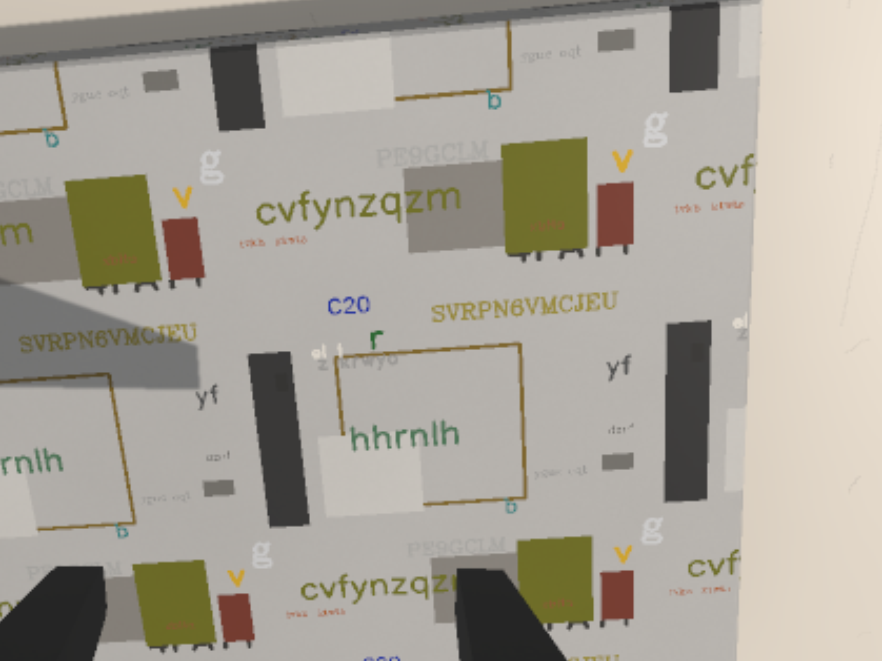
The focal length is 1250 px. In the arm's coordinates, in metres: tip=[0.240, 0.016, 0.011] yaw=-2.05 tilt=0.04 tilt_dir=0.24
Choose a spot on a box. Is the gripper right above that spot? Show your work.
Box: at (287, 344)
Going straight down, the gripper lands at: (310, 410)
Gap right in the picture ≈ -0.004 m
Gap up in the picture ≈ 0.012 m
Picture right, in the arm's axes = (cos(yaw), sin(yaw)) = (cos(-2.05), sin(-2.05)) = (-0.461, -0.887)
Picture up, in the arm's axes = (-sin(yaw), cos(yaw)) = (0.887, -0.461)
Move = gap right · picture right + gap up · picture up = -0.004 · (-0.461, -0.887) + 0.012 · (0.887, -0.461) = (0.012, -0.002) m
Goal = tip + move = (0.240, 0.016) + (0.012, -0.002) = (0.252, 0.014) m
Distance to move = √(0.012² + (-0.002)²) = 0.012 m
Lined up (within 0.02 m)? 0.012 < 0.02, so yes
